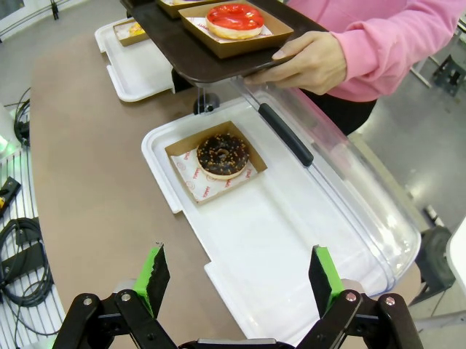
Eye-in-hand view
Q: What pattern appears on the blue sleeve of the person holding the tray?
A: The sleeve is pink, not blue, and appears plain.
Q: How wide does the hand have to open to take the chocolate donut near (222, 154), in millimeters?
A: 93 mm
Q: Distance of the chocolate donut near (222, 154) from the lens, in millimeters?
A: 476 mm
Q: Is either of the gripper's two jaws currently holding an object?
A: No, the gripper's jaws are open and empty.
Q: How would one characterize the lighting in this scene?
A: Bright, even indoor lighting.
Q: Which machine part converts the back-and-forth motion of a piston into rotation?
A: A crankshaft.
